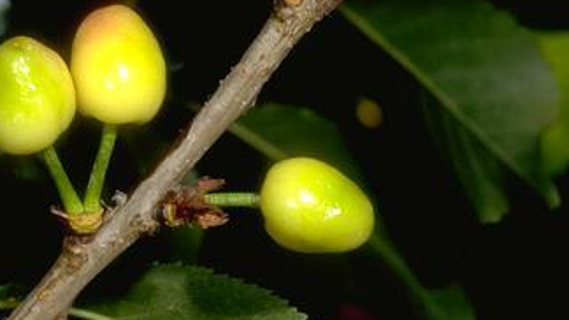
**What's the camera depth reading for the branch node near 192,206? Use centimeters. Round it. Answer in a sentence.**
The distance between the lens and the branch node near 192,206 is 23 cm.

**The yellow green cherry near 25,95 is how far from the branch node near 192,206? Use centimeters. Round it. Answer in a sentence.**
The branch node near 192,206 and the yellow green cherry near 25,95 sit about 3 cm from each other.

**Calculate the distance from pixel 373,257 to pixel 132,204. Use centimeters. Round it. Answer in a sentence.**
A string stretched from pixel 373,257 to pixel 132,204 would measure 11 cm.

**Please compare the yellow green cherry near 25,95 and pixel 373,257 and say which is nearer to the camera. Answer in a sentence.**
The yellow green cherry near 25,95 and pixel 373,257 differ in depth, and the closer of them is the yellow green cherry near 25,95.

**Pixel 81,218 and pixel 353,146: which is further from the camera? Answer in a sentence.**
Ranking pixel 81,218 and pixel 353,146 by depth, the farther comes out as pixel 353,146.

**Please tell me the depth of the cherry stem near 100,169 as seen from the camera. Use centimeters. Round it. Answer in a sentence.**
Looking through the camera, the cherry stem near 100,169 is about 24 cm away.

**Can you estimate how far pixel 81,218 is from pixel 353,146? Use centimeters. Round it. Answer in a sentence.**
The 3D distance between pixel 353,146 and pixel 81,218 comes to 12 cm.

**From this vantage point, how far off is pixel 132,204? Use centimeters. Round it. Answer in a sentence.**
Pixel 132,204 appears at a camera distance of 23 cm.

